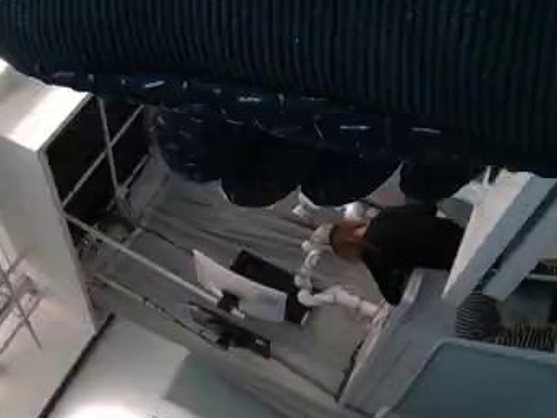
How far away from the viewer does pixel x=507, y=0 sit, in millimeters? A rough figure will do.
Answer:
66 mm.
In this image, is pixel x=407, y=4 over 50 mm away from the camera?
Answer:
Yep.
How far away from the viewer does pixel x=177, y=91 sit, in millimeters? A rough figure will do.
Answer:
84 mm.
Is the gap between the camera and pixel x=501, y=42 smaller than 160 mm?
Answer:
Yep.
What depth does the camera see pixel x=429, y=41 at, in millimeters? A rough figure will do.
Answer:
69 mm.
